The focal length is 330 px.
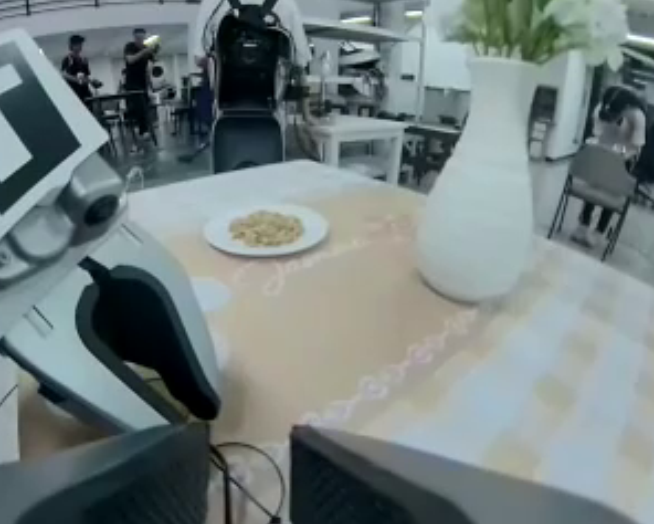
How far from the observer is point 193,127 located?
3952 millimetres

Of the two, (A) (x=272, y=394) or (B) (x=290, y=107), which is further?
(B) (x=290, y=107)

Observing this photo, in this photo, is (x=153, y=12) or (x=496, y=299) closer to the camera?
(x=496, y=299)

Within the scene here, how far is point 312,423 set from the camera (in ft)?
0.613

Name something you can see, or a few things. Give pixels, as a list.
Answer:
- glasses [246,491]

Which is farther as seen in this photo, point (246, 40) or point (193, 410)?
point (246, 40)

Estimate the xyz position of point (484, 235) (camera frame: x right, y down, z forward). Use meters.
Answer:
(0.129, -0.021, 0.267)

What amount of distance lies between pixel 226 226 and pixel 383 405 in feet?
0.966

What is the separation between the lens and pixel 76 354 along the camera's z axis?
0.108 m

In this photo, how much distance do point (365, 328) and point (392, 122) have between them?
1.898 m

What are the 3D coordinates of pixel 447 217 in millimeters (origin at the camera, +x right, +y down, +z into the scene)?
(105, -38, 286)

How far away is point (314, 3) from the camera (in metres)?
3.515

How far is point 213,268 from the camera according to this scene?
330 millimetres

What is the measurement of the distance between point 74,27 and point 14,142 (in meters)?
6.139

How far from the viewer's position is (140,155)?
3439 mm

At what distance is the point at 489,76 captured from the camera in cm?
22.9

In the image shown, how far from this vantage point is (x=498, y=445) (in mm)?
181

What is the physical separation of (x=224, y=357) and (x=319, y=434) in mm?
148
